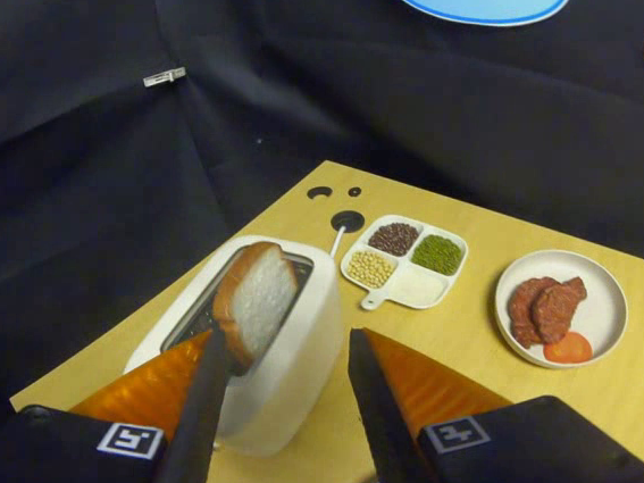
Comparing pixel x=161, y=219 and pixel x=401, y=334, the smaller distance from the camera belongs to pixel x=401, y=334.
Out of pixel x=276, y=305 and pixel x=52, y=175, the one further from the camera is pixel x=52, y=175.
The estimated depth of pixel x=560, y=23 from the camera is 339 mm.
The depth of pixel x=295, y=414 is 326 mm.
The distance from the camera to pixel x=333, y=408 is 381 mm.
